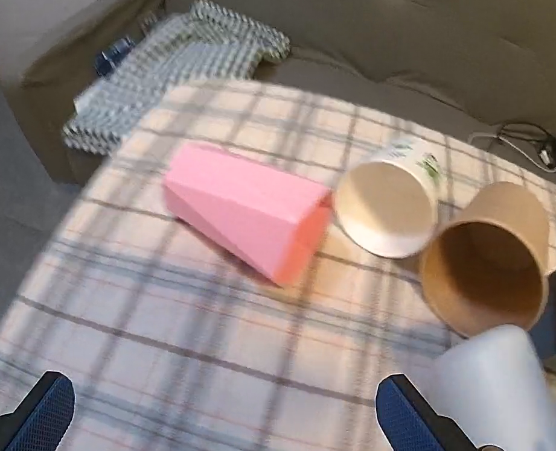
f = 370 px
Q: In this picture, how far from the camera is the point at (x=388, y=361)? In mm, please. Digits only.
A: 211
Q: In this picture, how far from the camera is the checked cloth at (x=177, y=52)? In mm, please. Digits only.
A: 723
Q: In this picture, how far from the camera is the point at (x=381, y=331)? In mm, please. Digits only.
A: 224
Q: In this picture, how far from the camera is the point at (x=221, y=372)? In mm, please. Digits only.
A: 193
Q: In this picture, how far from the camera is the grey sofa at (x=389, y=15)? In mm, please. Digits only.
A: 763
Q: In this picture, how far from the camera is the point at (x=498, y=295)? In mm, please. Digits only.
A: 242
